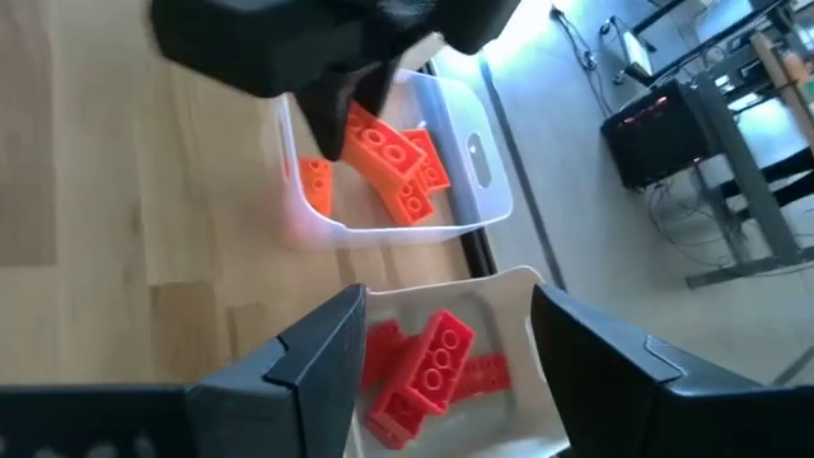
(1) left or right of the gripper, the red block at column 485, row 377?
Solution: right
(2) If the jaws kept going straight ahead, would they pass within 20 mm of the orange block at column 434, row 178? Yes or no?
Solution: No.
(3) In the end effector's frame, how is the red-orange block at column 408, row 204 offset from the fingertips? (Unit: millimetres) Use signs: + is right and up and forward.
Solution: (-17, -55, 266)
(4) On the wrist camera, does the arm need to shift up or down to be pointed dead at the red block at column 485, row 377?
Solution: down
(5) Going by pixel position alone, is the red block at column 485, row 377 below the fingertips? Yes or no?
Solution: Yes.
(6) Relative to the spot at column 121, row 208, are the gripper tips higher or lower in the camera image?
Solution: Lower.
